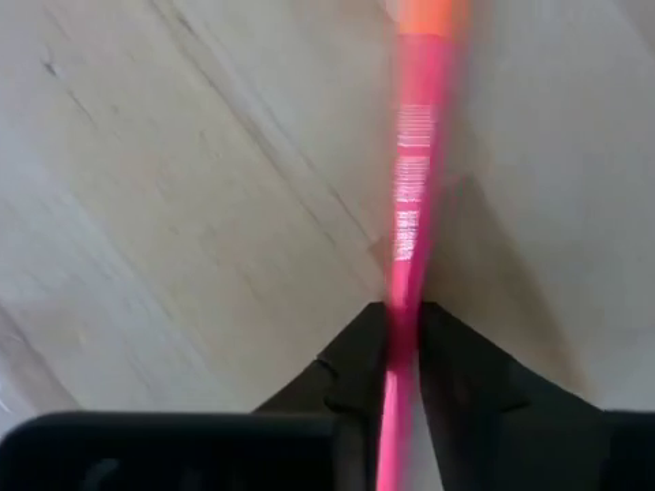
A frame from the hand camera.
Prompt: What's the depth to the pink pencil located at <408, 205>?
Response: 8.8 centimetres.

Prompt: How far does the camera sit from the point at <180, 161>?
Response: 10.0 centimetres.

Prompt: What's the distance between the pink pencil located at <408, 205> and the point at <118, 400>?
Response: 8.3 centimetres.

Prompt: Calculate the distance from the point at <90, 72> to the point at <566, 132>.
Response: 10.3 centimetres.

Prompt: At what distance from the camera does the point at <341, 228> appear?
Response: 9.7 centimetres.

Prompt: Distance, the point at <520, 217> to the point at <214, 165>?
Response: 6.7 centimetres.

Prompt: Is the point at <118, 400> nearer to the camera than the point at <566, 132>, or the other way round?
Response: The point at <566, 132>.

